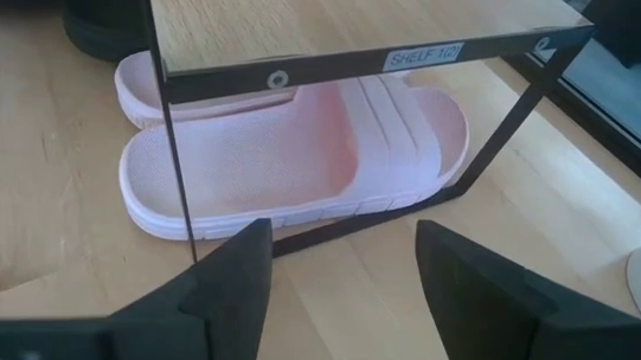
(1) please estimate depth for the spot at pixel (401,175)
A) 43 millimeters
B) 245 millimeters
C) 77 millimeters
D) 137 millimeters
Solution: B
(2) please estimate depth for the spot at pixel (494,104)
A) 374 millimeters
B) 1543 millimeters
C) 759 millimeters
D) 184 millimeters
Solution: A
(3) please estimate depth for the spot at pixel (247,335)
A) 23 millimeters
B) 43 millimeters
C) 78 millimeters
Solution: C
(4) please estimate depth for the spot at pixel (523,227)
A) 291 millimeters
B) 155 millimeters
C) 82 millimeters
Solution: A
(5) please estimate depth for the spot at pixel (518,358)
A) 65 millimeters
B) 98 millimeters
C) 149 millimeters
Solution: A
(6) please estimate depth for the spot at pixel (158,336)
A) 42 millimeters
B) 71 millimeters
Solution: A
